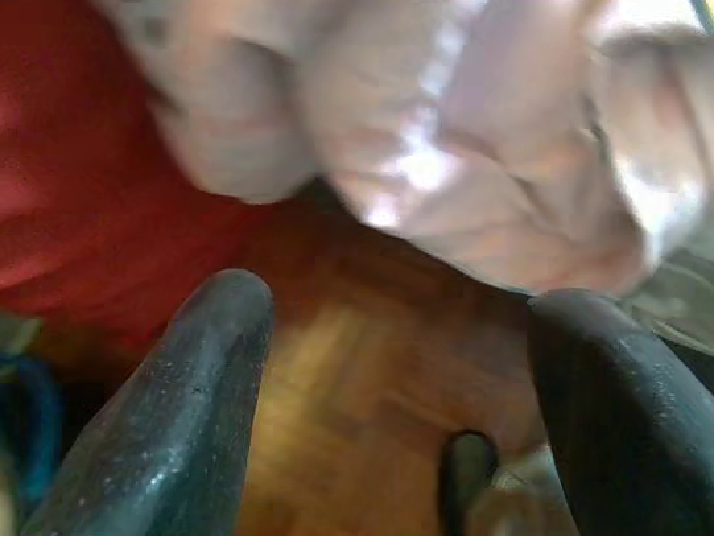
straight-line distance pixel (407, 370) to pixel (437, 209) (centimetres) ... 38.2
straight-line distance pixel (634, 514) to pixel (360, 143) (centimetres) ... 21.5
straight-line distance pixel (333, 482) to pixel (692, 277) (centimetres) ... 46.6
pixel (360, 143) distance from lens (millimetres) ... 258
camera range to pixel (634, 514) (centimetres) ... 6.6
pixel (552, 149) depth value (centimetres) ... 24.9
